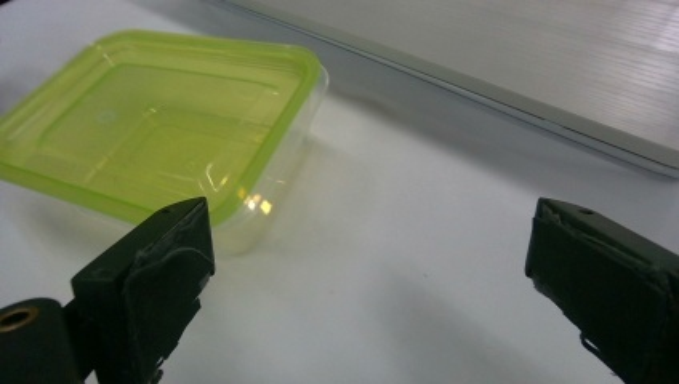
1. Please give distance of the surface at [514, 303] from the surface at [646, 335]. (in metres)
0.083 m
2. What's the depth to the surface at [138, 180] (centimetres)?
20.5 cm
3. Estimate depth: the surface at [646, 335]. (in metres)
0.061 m
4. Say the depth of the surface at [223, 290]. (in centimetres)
16.1 cm
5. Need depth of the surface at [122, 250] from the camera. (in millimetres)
66 mm
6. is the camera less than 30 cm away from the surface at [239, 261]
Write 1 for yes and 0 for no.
1
